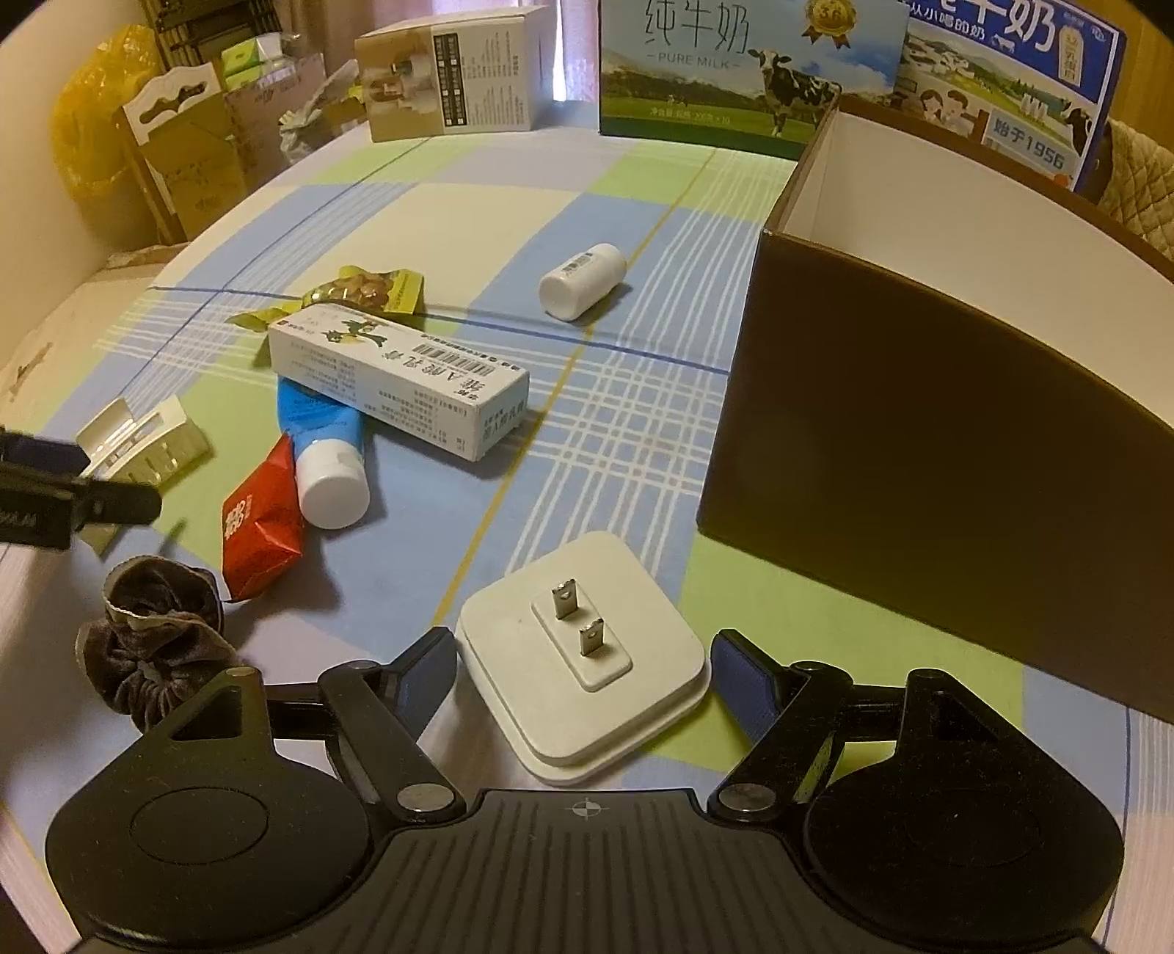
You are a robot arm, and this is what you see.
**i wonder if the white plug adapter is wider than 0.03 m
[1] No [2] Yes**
2

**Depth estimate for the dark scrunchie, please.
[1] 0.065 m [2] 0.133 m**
2

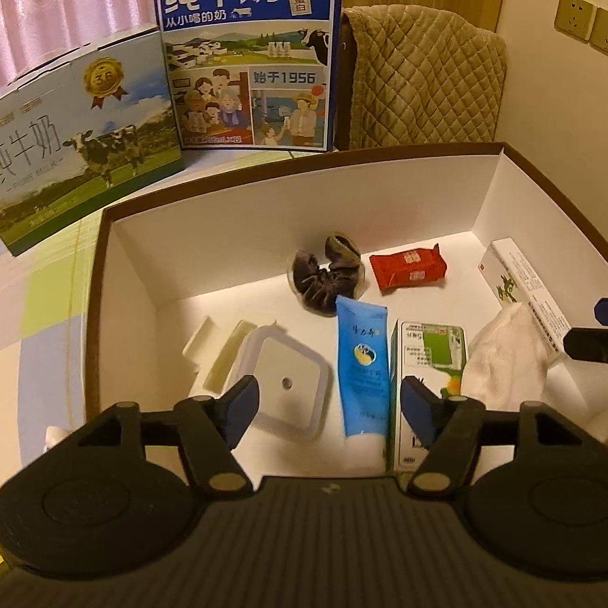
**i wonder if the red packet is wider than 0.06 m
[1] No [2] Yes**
1

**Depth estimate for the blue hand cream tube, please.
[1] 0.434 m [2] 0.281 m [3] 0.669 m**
2

